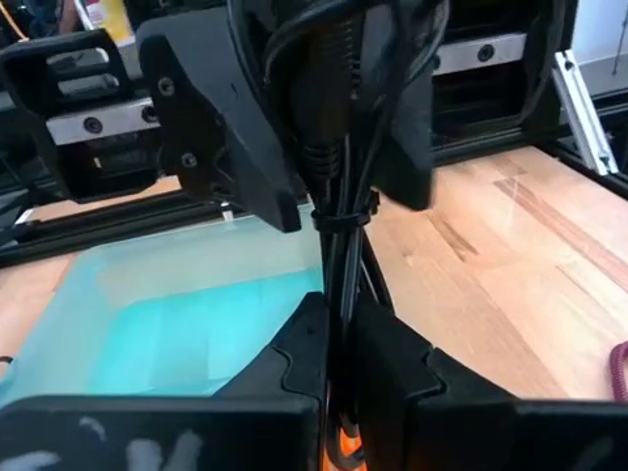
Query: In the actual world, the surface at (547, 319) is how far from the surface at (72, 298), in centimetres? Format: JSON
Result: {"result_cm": 37.9}
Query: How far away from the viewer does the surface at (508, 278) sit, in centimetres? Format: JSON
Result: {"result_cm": 36.5}
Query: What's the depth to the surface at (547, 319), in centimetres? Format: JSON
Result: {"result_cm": 32.0}
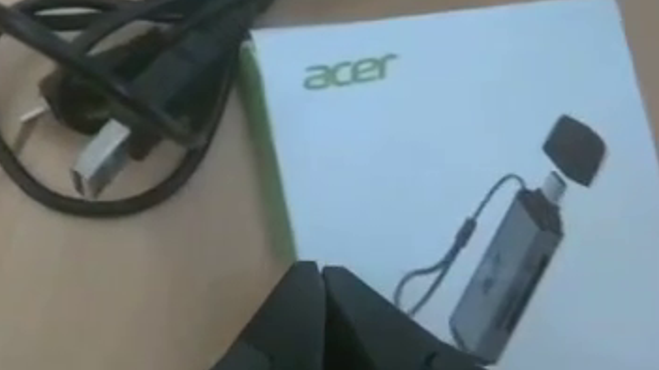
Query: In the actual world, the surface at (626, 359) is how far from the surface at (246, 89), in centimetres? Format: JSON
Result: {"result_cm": 10.3}
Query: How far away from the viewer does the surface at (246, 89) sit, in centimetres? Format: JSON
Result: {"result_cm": 13.7}
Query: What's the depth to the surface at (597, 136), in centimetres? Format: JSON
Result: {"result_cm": 15.2}
